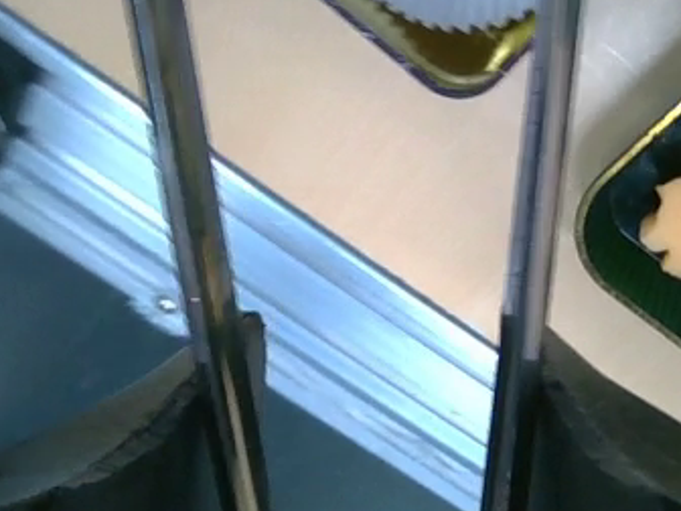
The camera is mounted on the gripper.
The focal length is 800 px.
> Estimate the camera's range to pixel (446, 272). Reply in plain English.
Depth: 11.6 inches.
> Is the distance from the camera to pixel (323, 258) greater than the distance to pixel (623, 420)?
Yep.
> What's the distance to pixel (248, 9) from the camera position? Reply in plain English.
Around 10.0 inches.
